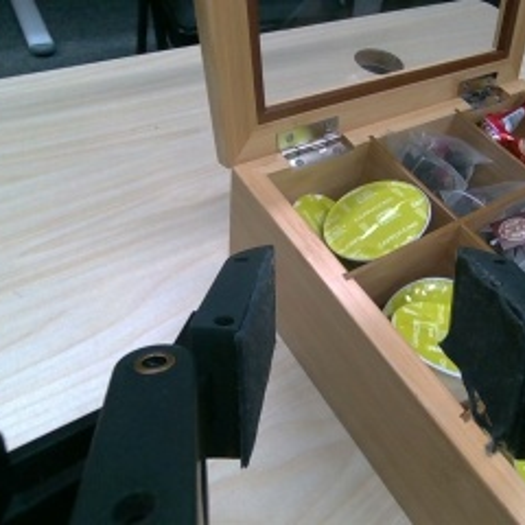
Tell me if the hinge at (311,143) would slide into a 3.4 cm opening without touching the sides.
Yep.

